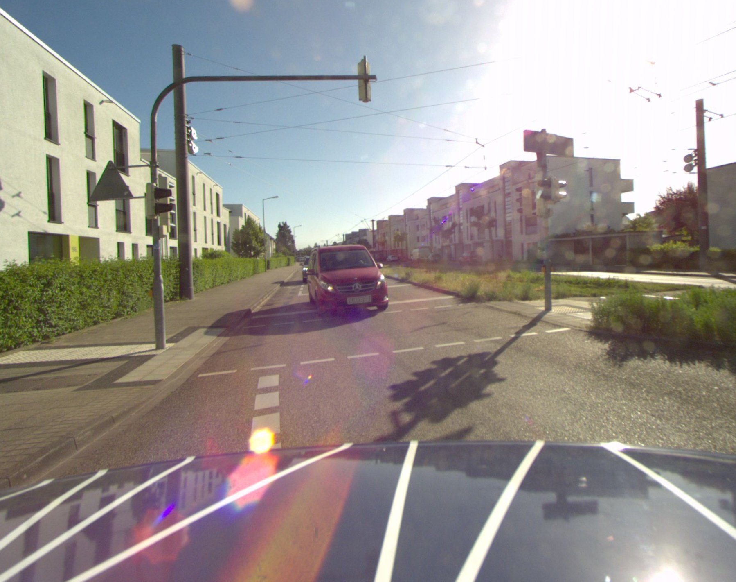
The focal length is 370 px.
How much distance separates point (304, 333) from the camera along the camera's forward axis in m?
9.02

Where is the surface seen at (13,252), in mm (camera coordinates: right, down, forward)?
(-10435, -1229, 12597)

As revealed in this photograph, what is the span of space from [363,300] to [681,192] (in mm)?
33844

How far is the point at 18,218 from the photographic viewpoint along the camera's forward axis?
41.8 ft

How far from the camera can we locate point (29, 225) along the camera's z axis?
13205 mm

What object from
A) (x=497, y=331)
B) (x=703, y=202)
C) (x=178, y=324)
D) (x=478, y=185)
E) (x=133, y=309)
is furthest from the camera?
(x=478, y=185)

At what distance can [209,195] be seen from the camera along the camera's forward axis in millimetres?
35057

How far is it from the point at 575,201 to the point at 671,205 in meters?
13.5

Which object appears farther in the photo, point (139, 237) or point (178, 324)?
point (139, 237)

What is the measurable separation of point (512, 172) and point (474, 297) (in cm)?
4042

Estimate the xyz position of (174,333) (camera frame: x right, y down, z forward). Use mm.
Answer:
(-4515, 964, 9774)

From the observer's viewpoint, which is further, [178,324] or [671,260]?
[671,260]

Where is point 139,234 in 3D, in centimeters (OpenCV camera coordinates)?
(-1171, -304, 2104)

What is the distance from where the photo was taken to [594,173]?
40.8 m

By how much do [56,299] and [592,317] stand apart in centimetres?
1073

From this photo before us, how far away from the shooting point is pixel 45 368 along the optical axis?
7.10 meters

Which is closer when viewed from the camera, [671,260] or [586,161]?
[671,260]

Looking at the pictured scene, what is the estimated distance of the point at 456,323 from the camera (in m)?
8.69

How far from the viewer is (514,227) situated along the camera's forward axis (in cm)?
4542

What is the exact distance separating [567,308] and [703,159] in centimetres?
1820

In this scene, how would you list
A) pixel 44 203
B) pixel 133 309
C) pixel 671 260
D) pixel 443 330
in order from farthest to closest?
pixel 671 260 → pixel 44 203 → pixel 133 309 → pixel 443 330

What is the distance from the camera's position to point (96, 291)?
33.2ft

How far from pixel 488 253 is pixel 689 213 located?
22484 millimetres
